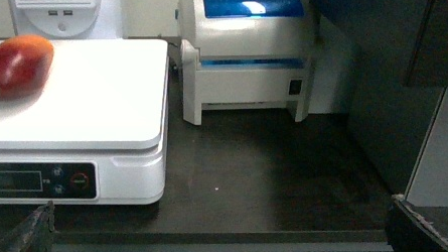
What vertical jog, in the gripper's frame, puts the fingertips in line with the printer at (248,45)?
The gripper's vertical error to the printer at (248,45), expressed in its own frame, is 99 mm down.
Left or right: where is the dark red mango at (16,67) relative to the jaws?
Left, judging by the image.
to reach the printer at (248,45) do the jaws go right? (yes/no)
yes
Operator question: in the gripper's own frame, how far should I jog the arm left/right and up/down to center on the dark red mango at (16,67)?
It's 176 mm to the left and 84 mm down.
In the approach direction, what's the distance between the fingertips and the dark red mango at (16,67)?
302 mm.
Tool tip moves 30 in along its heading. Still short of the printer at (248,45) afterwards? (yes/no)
no
